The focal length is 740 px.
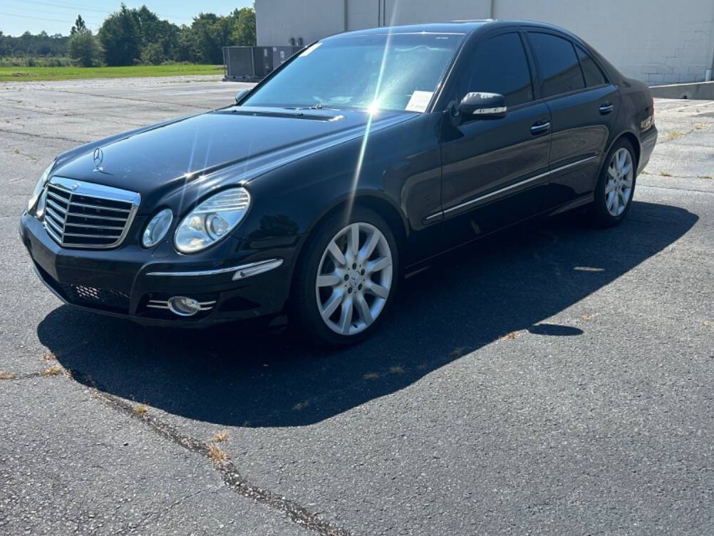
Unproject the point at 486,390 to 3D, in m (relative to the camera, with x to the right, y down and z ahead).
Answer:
(0.60, 0.57, 3.43)

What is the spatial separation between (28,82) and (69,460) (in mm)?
38162

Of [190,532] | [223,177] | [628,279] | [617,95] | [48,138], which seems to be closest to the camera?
[190,532]

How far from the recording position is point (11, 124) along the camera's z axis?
1561cm

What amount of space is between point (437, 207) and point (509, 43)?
1.52 m

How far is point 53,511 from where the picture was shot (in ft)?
8.65

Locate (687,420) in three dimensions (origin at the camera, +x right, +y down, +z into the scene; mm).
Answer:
(1416, 654, 3107)

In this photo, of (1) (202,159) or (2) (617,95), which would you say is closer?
(1) (202,159)

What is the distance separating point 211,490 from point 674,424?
1911mm

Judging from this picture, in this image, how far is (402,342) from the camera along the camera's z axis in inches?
159

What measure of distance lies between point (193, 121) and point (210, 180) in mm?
1379

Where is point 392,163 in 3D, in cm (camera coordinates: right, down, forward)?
(19, -57, 404)

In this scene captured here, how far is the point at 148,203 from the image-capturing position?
3.59m

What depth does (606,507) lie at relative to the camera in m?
2.56

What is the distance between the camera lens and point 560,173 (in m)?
5.33

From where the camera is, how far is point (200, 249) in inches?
137

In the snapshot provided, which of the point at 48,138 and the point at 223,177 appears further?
the point at 48,138

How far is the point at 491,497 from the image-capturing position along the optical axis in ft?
8.64

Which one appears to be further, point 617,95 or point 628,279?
point 617,95

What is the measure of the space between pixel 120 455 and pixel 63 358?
3.67 ft

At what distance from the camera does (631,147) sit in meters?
6.25

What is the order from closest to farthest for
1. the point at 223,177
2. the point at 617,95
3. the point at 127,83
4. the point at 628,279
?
the point at 223,177
the point at 628,279
the point at 617,95
the point at 127,83

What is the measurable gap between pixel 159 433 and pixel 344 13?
31.7m
